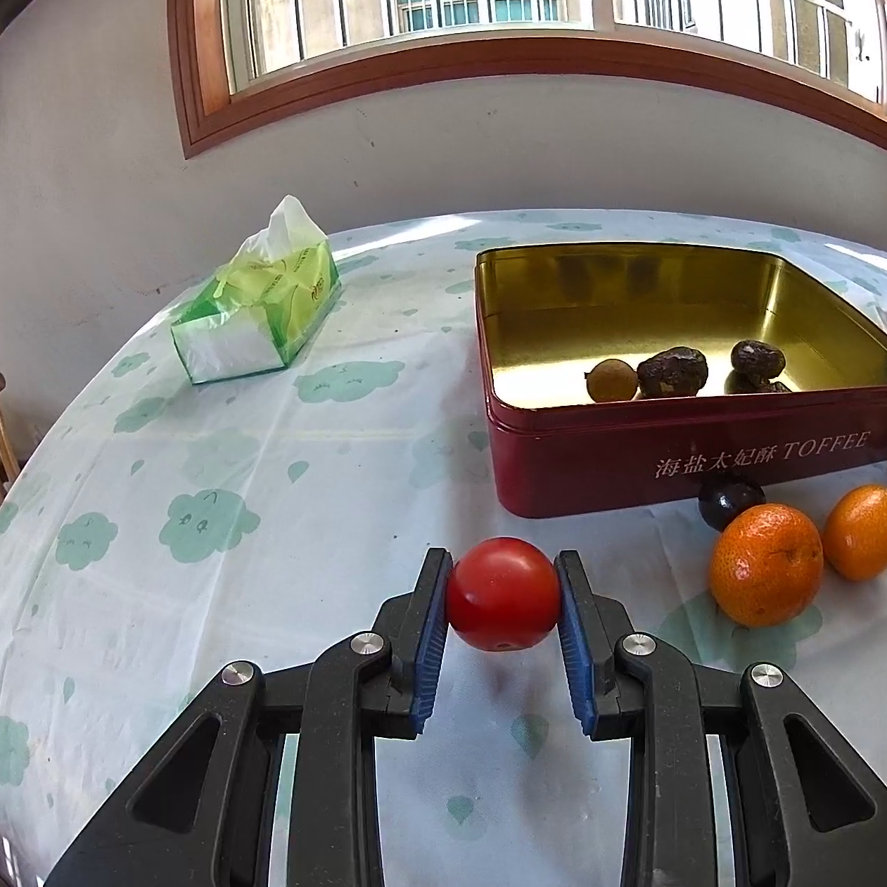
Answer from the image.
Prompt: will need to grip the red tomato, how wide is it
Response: 1.1 in

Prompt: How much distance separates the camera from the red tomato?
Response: 4.0 in

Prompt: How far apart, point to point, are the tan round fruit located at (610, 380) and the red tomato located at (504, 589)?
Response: 5.1 in

